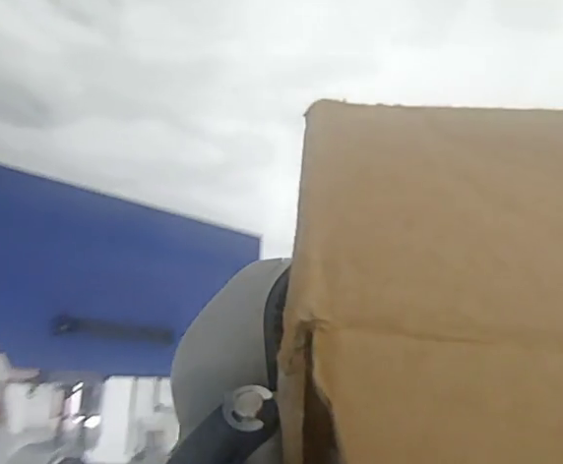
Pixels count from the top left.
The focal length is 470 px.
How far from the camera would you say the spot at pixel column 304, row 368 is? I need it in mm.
76 millimeters
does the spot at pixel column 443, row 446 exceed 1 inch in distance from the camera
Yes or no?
Yes
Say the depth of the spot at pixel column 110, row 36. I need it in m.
0.297 meters
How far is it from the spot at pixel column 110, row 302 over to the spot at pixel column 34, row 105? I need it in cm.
24.4 centimeters
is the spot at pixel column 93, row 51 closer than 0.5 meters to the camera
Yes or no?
Yes
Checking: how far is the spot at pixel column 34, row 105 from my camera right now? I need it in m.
0.370 meters
